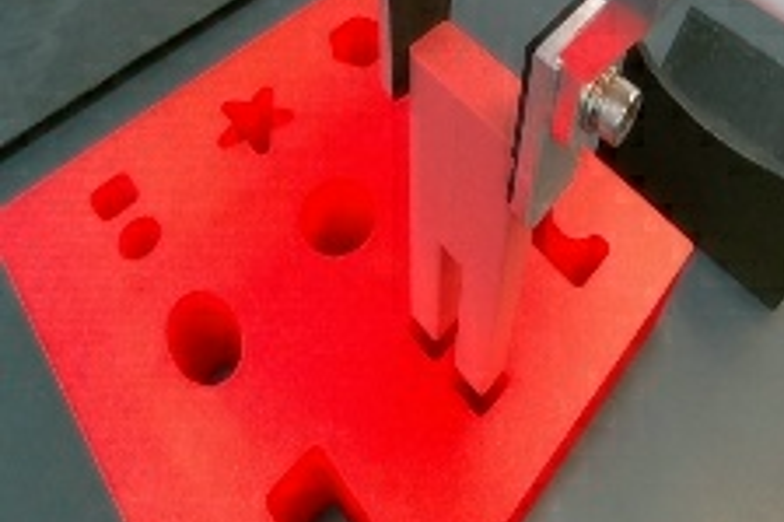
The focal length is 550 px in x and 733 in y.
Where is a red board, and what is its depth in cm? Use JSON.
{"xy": [215, 292], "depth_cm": 22.9}
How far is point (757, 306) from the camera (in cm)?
29.5
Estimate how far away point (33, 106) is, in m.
0.33
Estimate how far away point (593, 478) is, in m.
0.25
